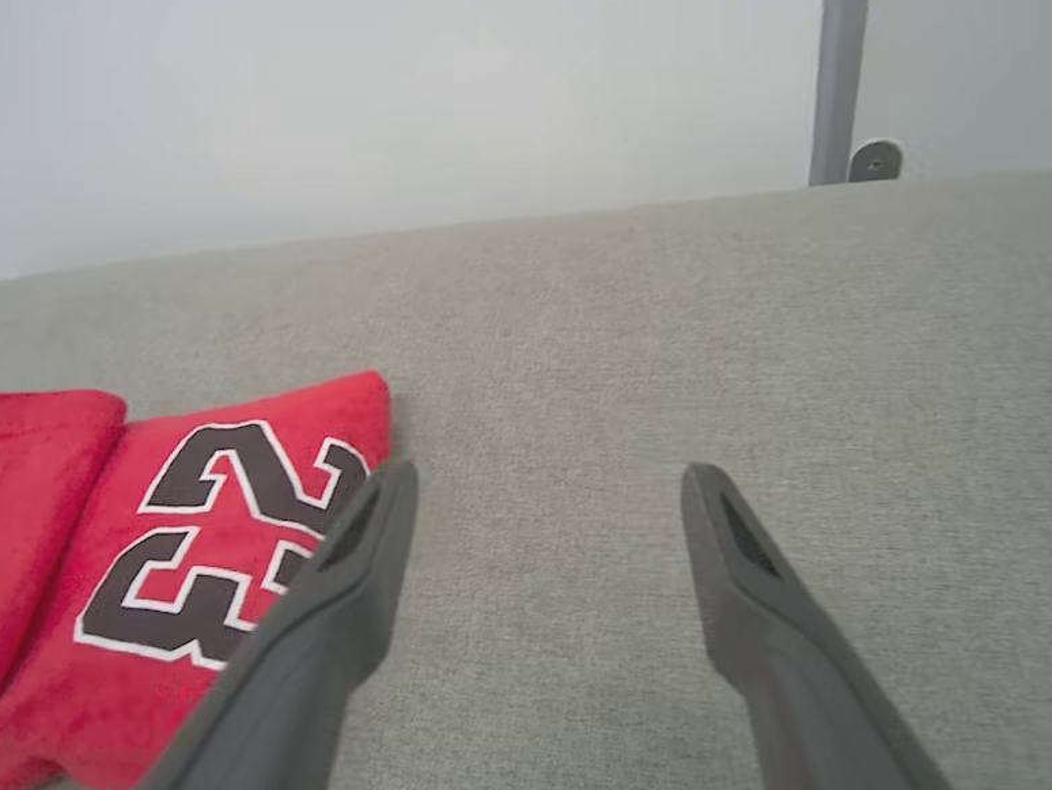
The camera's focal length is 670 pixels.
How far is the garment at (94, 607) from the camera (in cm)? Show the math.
Actual size: about 14.7 cm
Opposite edges: (82, 390), (105, 789)
Size in the image = sqrt((105 - 82)^2 + (789 - 390)^2) = 400 px
Depth = focal length * actual size / size in the image = 670 * 14.7 / 400 = 24.6 cm
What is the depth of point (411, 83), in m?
0.58
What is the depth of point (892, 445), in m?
0.25
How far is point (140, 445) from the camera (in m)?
0.26
